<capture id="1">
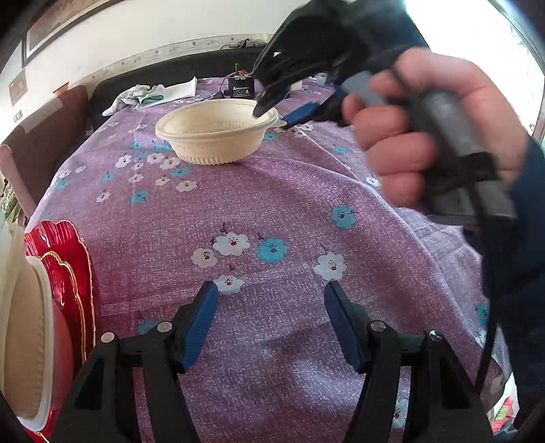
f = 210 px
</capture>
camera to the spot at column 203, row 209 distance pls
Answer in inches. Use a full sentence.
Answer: The spot at column 203, row 209 sits 7.0 inches from the camera.
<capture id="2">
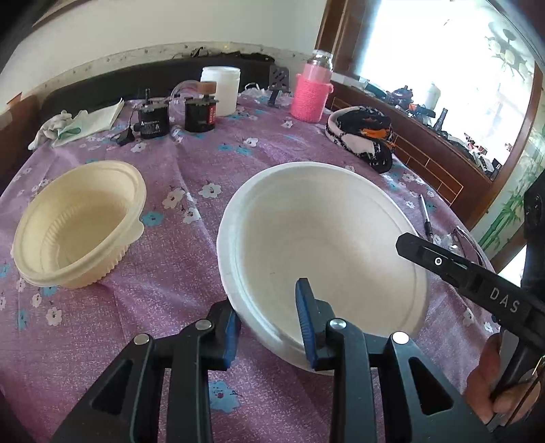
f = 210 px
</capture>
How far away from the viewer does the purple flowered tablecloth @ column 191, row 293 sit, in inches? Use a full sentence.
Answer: The purple flowered tablecloth @ column 191, row 293 is at a depth of 5.5 inches.
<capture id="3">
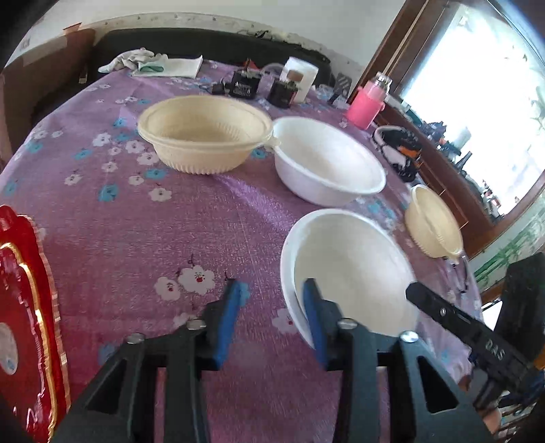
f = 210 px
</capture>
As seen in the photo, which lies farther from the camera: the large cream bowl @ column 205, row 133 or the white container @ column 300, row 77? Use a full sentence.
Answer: Between the large cream bowl @ column 205, row 133 and the white container @ column 300, row 77, the one lying at greater depth is the white container.
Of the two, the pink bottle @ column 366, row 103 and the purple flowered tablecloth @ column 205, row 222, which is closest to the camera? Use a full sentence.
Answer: Of the pink bottle @ column 366, row 103 and the purple flowered tablecloth @ column 205, row 222, the shallower in depth is the purple flowered tablecloth.
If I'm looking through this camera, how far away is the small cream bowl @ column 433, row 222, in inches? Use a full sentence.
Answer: Seen from the camera, the small cream bowl @ column 433, row 222 lies at a depth of 12.9 inches.
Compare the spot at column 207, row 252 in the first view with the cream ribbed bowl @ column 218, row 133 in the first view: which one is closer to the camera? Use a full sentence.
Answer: Comparing how far the spot at column 207, row 252 in the first view and the cream ribbed bowl @ column 218, row 133 in the first view are from the camera, the nearer is the spot at column 207, row 252 in the first view.
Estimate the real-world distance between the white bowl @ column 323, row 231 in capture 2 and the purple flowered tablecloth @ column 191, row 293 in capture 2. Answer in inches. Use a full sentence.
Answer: Measured in 3D, the distance from the white bowl @ column 323, row 231 in capture 2 to the purple flowered tablecloth @ column 191, row 293 in capture 2 is 4.5 inches.
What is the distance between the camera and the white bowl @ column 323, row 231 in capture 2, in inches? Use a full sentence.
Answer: In camera coordinates, the white bowl @ column 323, row 231 in capture 2 has a depth of 6.6 inches.
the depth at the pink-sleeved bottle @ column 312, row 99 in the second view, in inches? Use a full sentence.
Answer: The range from the camera to the pink-sleeved bottle @ column 312, row 99 in the second view is 16.0 inches.
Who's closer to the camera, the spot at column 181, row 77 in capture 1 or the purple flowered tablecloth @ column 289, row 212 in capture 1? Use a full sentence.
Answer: Comparing how far the spot at column 181, row 77 in capture 1 and the purple flowered tablecloth @ column 289, row 212 in capture 1 are from the camera, the nearer is the purple flowered tablecloth @ column 289, row 212 in capture 1.
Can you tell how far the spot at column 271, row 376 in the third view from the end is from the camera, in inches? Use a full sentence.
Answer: Looking through the camera, the spot at column 271, row 376 in the third view from the end is about 3.8 inches away.
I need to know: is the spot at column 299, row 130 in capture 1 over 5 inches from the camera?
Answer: Yep
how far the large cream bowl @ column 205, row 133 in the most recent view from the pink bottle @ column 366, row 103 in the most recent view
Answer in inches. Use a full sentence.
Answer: distance from the large cream bowl @ column 205, row 133 in the most recent view to the pink bottle @ column 366, row 103 in the most recent view is roughly 18.4 inches
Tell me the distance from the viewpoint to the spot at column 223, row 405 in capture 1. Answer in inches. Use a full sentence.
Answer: In camera coordinates, the spot at column 223, row 405 in capture 1 has a depth of 3.2 inches.
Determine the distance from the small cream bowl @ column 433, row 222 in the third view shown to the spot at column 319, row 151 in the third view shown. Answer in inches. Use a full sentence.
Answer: Measured point to point, the small cream bowl @ column 433, row 222 in the third view shown and the spot at column 319, row 151 in the third view shown are 10.9 inches apart.
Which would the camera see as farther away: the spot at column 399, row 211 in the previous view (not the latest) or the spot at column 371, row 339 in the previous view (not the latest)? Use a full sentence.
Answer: Checking the spot at column 399, row 211 in the previous view (not the latest) against the spot at column 371, row 339 in the previous view (not the latest), the farther from the camera turns out to be the spot at column 399, row 211 in the previous view (not the latest).
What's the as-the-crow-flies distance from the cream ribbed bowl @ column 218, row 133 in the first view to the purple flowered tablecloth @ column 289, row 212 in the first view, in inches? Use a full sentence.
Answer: The estimated distance from the purple flowered tablecloth @ column 289, row 212 in the first view to the cream ribbed bowl @ column 218, row 133 in the first view is 3.9 inches.
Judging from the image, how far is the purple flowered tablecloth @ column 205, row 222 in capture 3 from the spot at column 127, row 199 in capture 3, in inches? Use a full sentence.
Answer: In the real scene, the purple flowered tablecloth @ column 205, row 222 in capture 3 and the spot at column 127, row 199 in capture 3 are separated by 3.1 inches, point to point.
